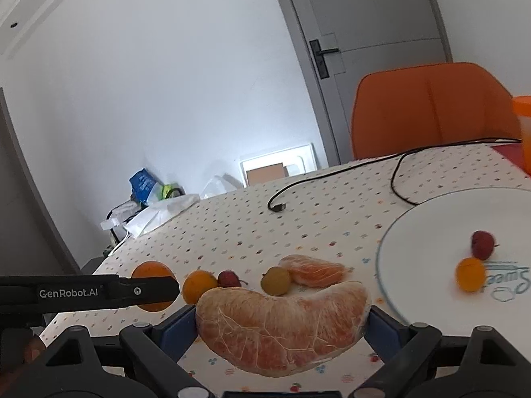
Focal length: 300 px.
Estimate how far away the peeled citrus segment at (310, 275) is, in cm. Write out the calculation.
True size ≈ 2.7 cm
Edge pixels: (308, 286), (315, 258)
Size in pixels = √((315 − 308)² + (286 − 258)²) = 29 px
Depth = focal length × true size / size in pixels = 300 × 2.7 / 29 = 27.9 cm
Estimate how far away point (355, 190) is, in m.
0.432
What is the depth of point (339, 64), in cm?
145.3
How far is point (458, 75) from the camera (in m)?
0.602
